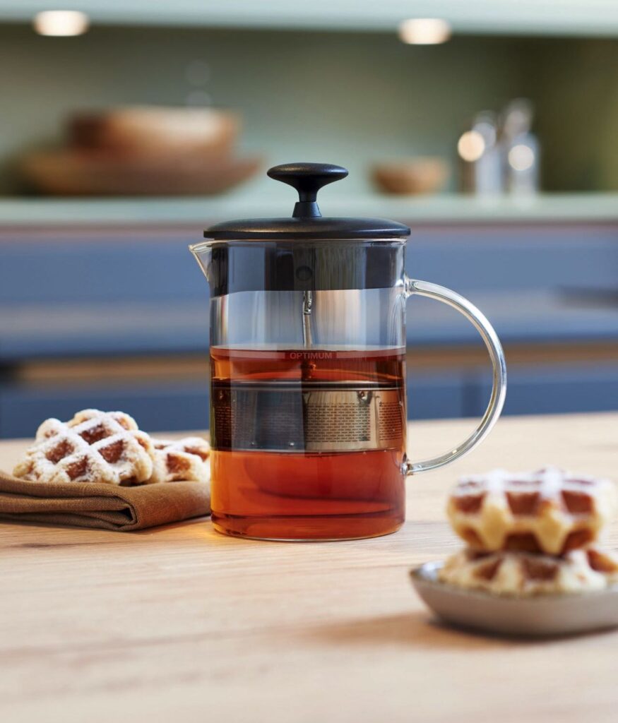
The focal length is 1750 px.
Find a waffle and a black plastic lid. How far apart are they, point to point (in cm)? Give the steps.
Waffle: at (90, 451), depth ≈ 99.2 cm
Black plastic lid: at (306, 212), depth ≈ 93.4 cm
Offset in the image plane ≈ 17.9 cm
Depth offset = 99.2 − 93.4 = 5.8 cm
Straight-line distance = √(offset in the image plane² + depth offset²) = √(17.9² + 5.8²) = 18.8 cm
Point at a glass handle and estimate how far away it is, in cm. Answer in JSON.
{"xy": [496, 364], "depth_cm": 95.6}
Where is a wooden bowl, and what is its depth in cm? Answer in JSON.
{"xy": [134, 174], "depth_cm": 259.3}
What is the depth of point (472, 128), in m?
2.970
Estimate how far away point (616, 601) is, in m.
0.749
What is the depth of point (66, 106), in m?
2.770
